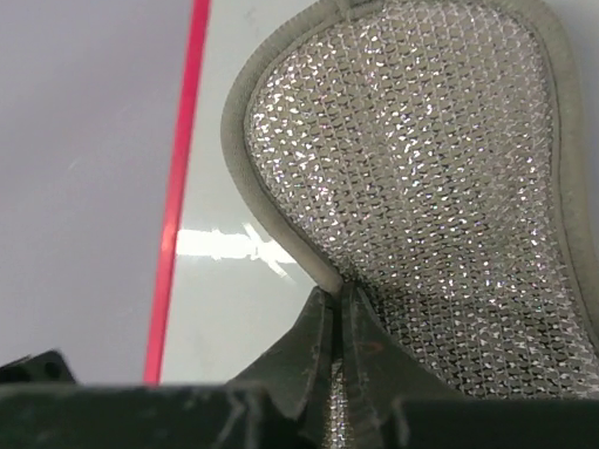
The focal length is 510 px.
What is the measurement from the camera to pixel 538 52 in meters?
0.13

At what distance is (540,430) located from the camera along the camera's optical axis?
1.20 inches

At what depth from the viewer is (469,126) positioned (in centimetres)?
13.2

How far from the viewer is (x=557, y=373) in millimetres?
132

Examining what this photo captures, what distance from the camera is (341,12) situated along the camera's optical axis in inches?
5.33

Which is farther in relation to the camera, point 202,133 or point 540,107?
point 202,133

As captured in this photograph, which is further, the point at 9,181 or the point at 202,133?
the point at 9,181

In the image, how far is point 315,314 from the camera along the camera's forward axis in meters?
0.12

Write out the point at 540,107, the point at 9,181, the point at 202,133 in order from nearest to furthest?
the point at 540,107
the point at 202,133
the point at 9,181

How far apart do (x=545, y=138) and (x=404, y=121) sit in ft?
0.12

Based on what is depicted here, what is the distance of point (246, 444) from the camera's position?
1.28 inches

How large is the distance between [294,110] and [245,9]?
0.05 meters

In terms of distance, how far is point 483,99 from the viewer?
5.16 inches

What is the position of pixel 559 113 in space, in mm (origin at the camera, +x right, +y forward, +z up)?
(68, 127, 29)

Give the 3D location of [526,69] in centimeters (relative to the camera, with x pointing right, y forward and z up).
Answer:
(6.0, 12.8, 4.0)

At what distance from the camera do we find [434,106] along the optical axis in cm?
13.4

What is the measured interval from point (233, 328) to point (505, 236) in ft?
0.30

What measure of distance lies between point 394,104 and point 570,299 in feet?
0.23

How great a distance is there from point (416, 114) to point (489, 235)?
38 millimetres

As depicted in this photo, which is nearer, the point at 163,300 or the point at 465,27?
the point at 465,27

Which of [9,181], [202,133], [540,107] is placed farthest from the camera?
[9,181]

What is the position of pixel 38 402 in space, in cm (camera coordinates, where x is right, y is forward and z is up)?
(-1.7, 3.5, -1.2)
